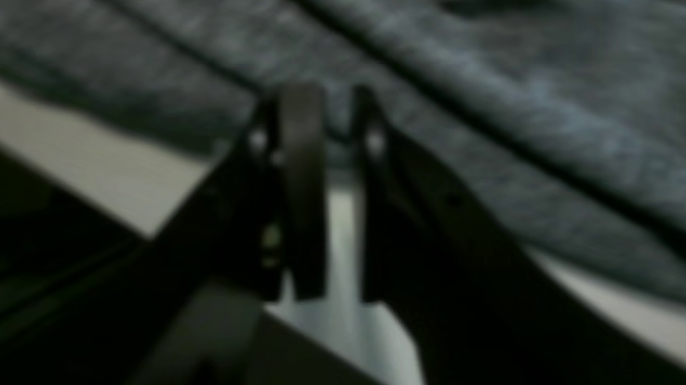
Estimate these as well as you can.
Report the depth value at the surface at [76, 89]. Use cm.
13.5 cm.
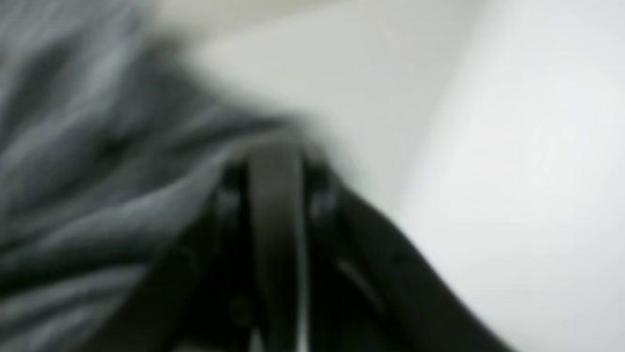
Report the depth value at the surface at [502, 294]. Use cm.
20.2 cm.
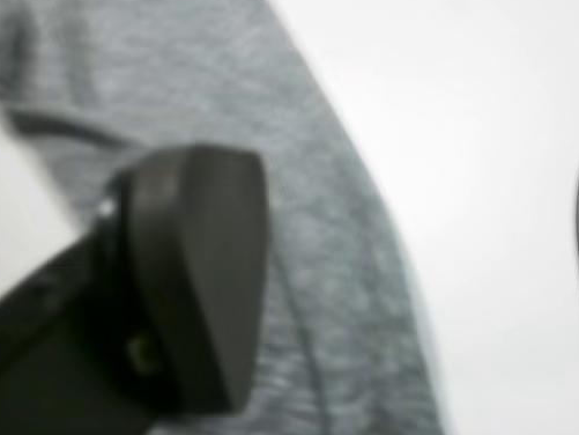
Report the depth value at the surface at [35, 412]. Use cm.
7.3 cm.
